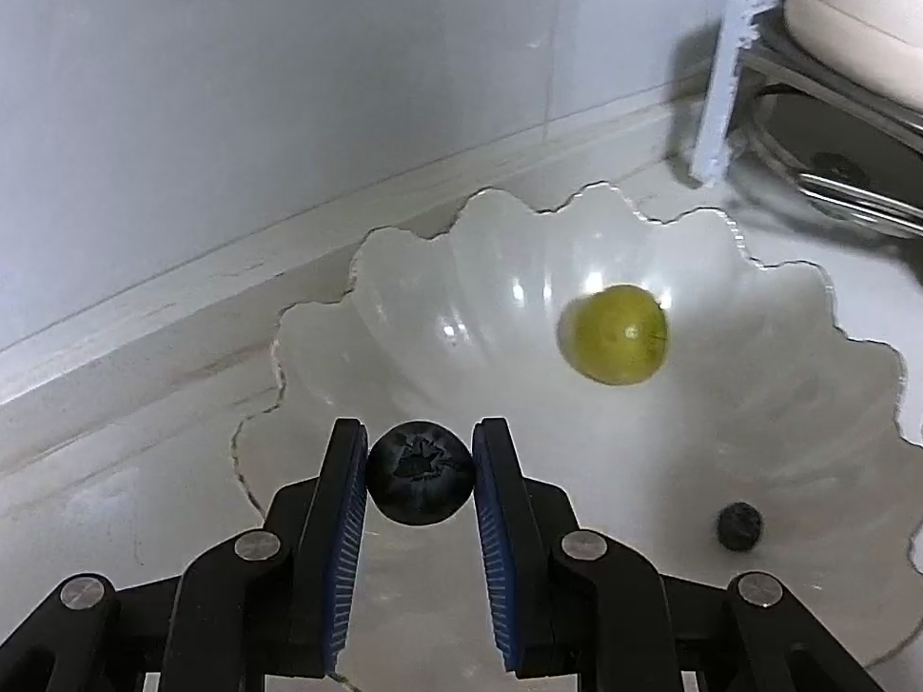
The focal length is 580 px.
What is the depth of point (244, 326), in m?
0.305
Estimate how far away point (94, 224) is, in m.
0.237
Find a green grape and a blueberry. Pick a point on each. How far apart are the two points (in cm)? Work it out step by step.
Green grape: at (614, 333), depth ~ 25.8 cm
Blueberry: at (422, 474), depth ~ 11.1 cm
Gap across the image ~ 9.1 cm
Depth gap = 25.8 - 11.1 = 14.7 cm
Straight-line distance = sqrt(gap across the image**2 + depth gap**2) = sqrt(9.1**2 + 14.7**2) = 17.3 cm
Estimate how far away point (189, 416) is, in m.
0.285
